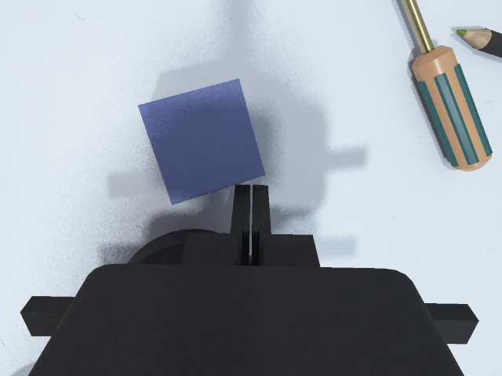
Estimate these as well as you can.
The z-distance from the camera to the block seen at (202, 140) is 10.9 cm.
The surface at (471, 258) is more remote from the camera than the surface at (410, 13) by 3.8 cm.
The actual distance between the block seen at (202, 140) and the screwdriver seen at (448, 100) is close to 11.0 cm.
